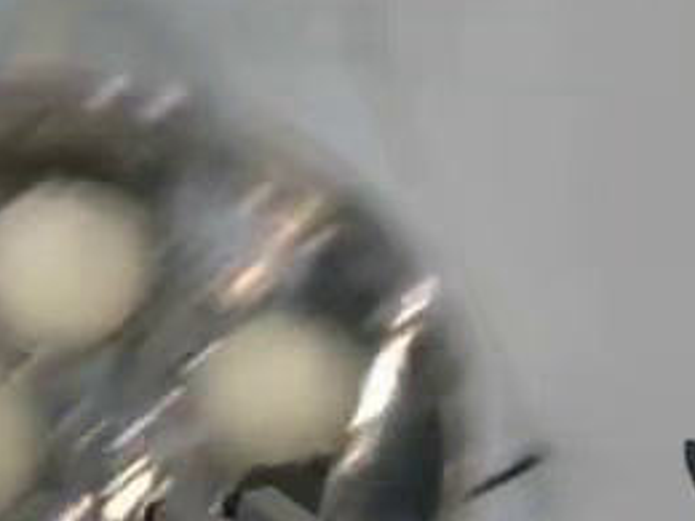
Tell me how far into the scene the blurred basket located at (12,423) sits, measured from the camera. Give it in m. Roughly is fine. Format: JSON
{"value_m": 0.36}
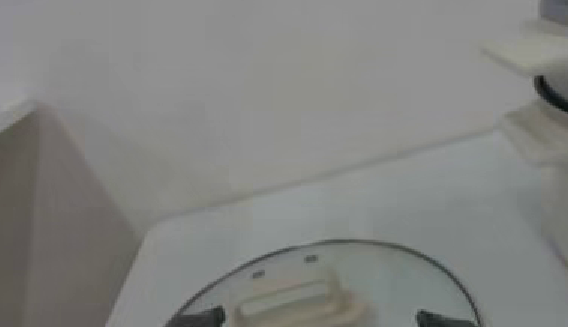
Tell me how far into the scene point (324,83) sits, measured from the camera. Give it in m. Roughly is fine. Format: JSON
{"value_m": 0.61}
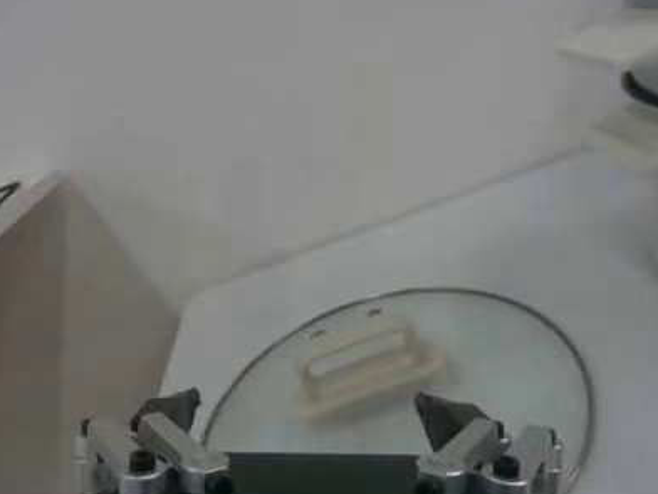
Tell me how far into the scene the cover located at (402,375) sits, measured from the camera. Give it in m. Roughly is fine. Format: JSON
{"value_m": 0.38}
